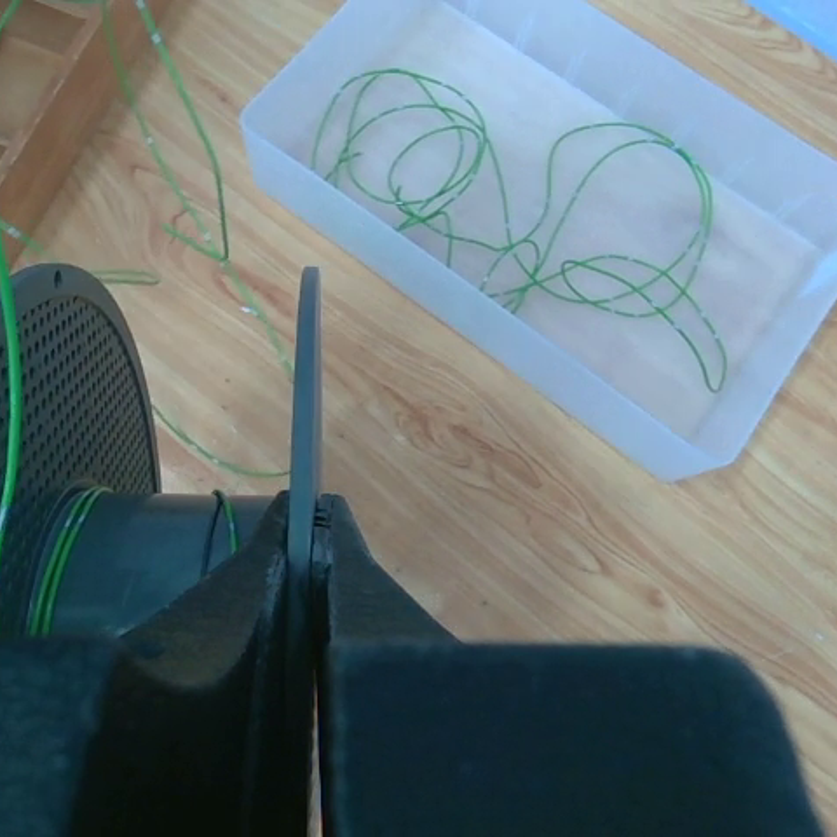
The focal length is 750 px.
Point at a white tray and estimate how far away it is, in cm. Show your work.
Position in the image: (666, 379)
Edge pixels: (459, 330), (649, 44)
Apparent size = √((649 - 459)² + (330 - 44)²) = 343 px
Physical size ≈ 18.4 cm
Depth = focal length · physical size / apparent size = 750 · 18.4 / 343 = 40.2 cm
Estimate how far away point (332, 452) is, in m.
0.395
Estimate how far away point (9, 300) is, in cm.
15.2
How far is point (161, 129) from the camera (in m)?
0.439
